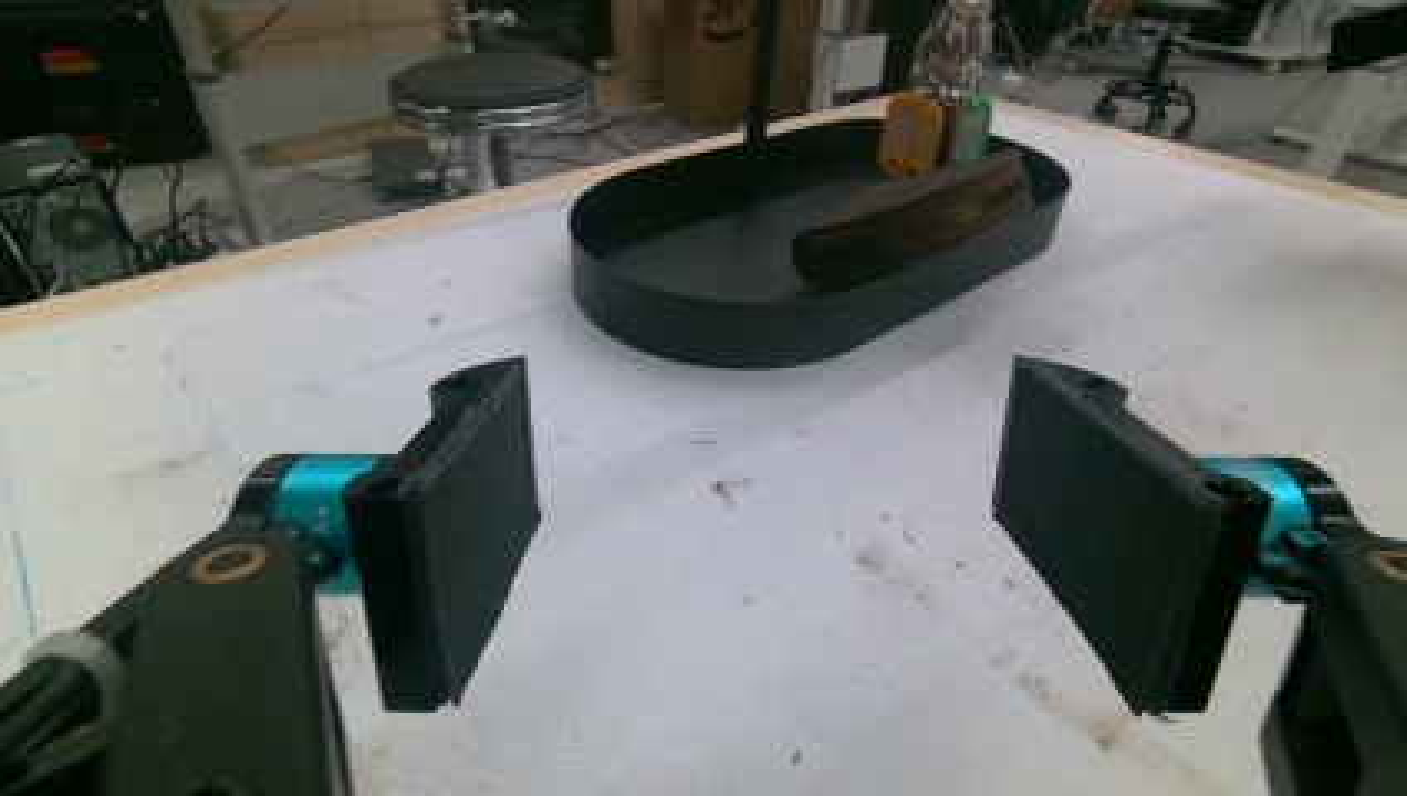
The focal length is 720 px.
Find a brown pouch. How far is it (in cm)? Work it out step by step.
Pixel: (924, 210)
Endpoints: (794, 266), (1023, 168)
Apparent size = sqrt((1023 - 794)**2 + (266 - 168)**2) = 249 px
Real size ~ 11.3 cm
Distance = focal length * real size / apparent size = 720 * 11.3 / 249 = 32.7 cm
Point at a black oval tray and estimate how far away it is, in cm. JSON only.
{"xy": [671, 240], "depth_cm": 37.1}
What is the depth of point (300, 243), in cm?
36.3
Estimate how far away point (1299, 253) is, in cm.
38.9
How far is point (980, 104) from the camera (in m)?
0.394
